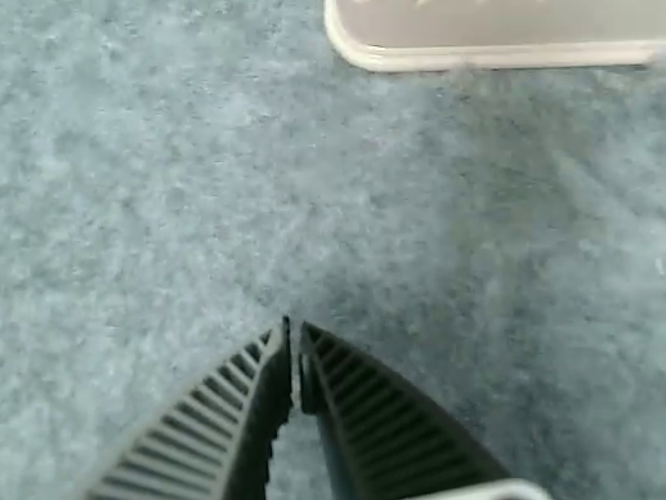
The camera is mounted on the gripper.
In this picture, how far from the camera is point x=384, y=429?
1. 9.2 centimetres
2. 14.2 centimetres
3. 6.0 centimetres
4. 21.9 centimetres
1.

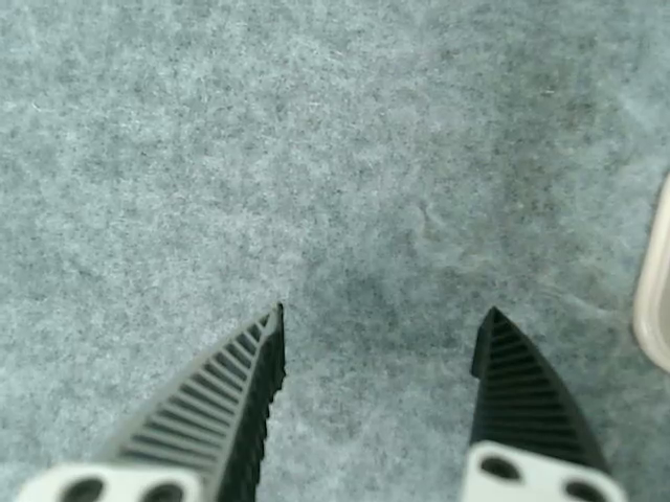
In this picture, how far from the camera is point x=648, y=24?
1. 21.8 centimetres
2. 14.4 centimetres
2.

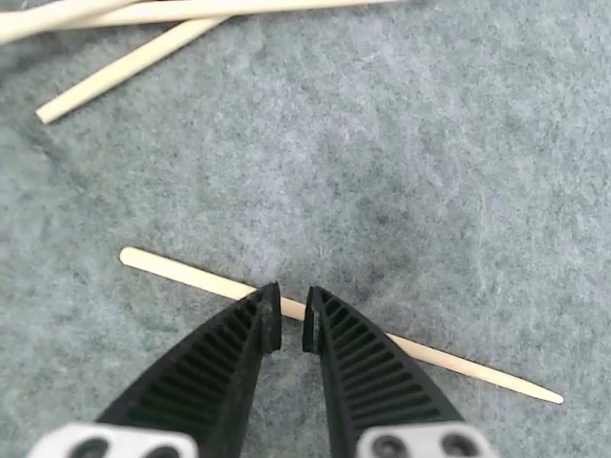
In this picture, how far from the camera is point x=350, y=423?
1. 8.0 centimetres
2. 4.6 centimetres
1.

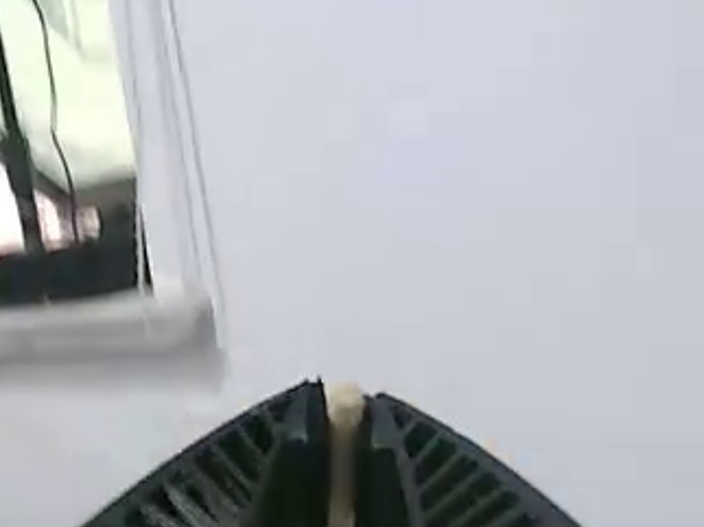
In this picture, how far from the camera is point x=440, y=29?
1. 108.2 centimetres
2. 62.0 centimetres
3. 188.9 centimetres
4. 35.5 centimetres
2.

